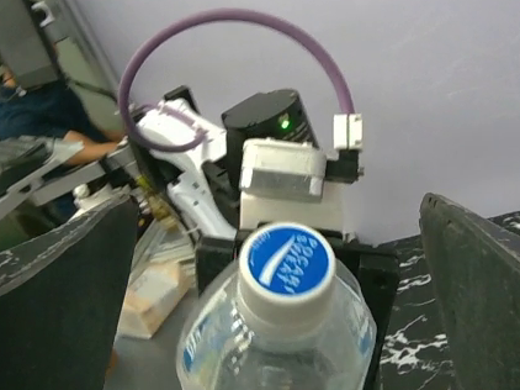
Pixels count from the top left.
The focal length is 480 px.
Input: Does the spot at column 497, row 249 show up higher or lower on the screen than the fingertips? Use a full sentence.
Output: The spot at column 497, row 249 is lower in the picture.
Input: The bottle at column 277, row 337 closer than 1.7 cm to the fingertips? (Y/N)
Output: N
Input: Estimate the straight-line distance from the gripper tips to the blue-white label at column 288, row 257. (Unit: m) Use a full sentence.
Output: Measured at the fingertips, my distance to the blue-white label at column 288, row 257 is 0.015 m.
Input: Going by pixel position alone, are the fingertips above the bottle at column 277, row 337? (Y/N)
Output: Y.
